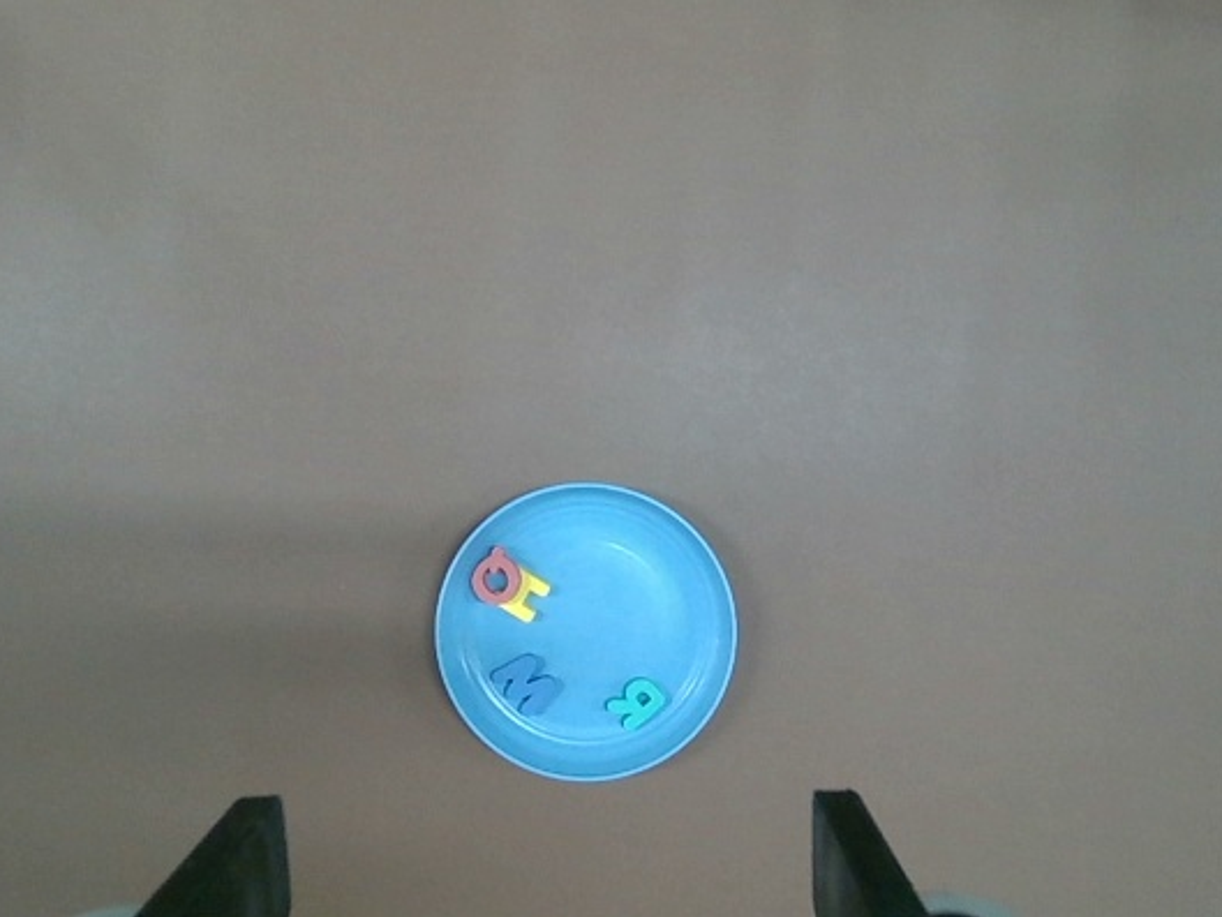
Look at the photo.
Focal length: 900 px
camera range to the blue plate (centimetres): 60.4
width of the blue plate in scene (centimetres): 19.9
